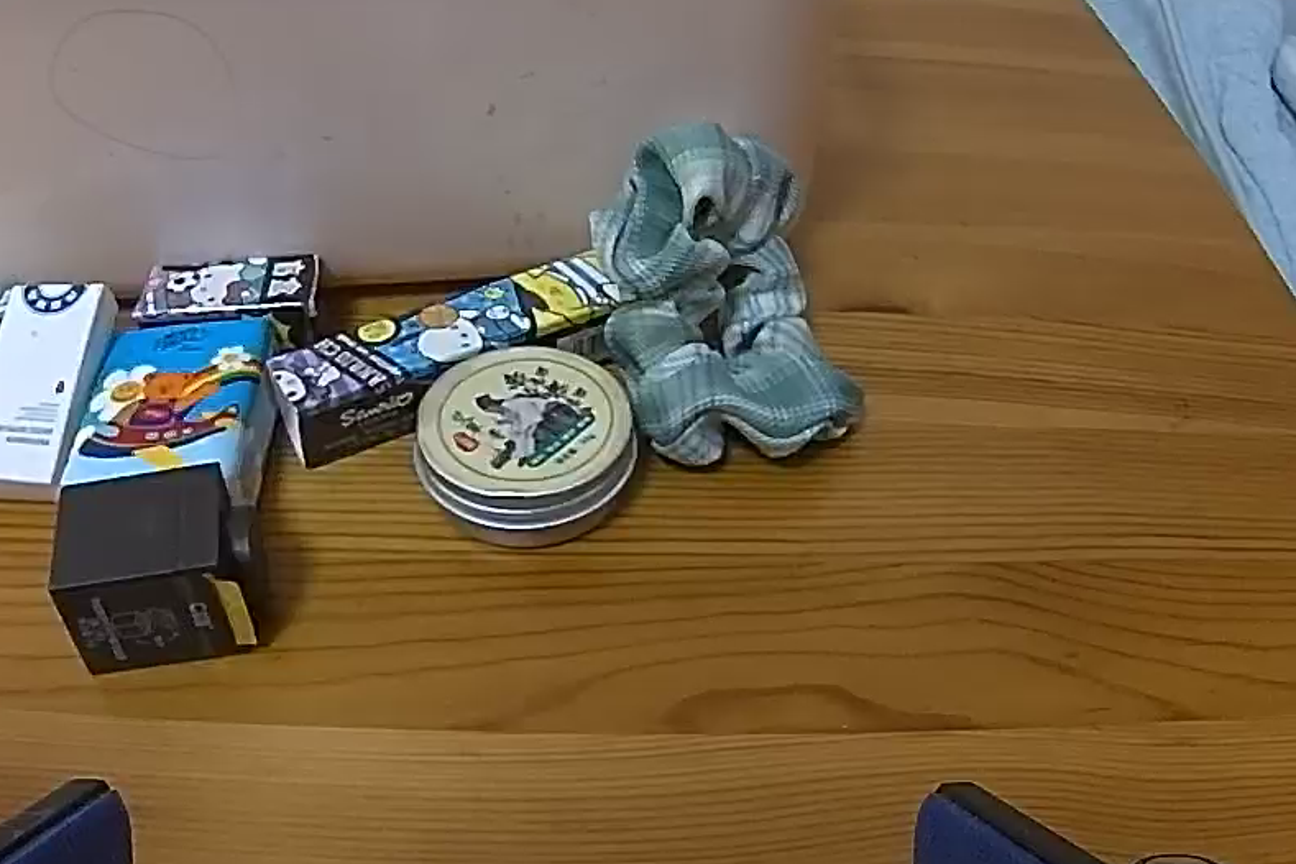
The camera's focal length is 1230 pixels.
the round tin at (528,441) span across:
0.052 metres.
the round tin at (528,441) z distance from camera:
0.288 metres.
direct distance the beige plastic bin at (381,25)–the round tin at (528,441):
0.111 metres.
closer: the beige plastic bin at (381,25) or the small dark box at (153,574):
The small dark box.
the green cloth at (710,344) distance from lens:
0.321 metres.
